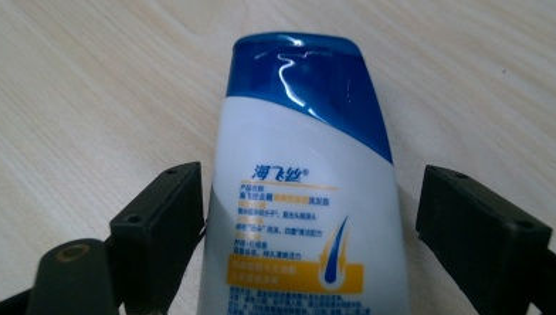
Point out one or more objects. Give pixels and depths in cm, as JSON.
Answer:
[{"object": "white shampoo bottle", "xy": [302, 223], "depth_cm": 7.8}]

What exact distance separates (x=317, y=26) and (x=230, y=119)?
0.066m

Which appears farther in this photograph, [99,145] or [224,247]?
[99,145]

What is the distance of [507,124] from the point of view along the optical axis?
4.56 inches

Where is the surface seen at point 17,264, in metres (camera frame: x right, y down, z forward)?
(-0.099, 0.041, 0.117)

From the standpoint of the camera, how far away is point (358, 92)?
8.8 cm

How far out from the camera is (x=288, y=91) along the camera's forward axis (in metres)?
0.085

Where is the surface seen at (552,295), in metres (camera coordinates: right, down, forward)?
(0.054, 0.027, 0.060)

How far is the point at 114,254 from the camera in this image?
6.4 centimetres

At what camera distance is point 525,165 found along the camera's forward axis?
113mm

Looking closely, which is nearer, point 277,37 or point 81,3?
point 277,37

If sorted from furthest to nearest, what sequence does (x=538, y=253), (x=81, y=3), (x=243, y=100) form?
(x=81, y=3), (x=243, y=100), (x=538, y=253)

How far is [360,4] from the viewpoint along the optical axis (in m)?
0.128

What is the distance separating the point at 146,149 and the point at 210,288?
2.60 inches

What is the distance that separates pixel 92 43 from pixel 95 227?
0.256 ft

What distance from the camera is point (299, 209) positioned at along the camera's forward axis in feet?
0.257

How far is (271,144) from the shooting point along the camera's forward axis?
8.2cm

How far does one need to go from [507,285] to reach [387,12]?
107 mm
